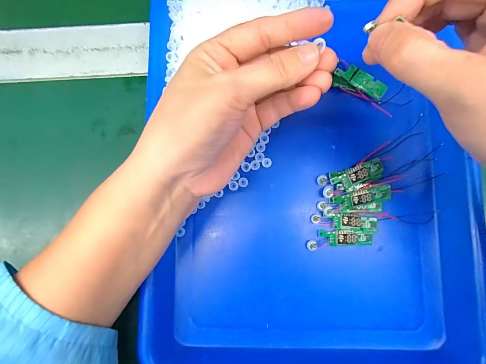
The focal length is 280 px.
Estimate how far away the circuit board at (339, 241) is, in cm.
21.9
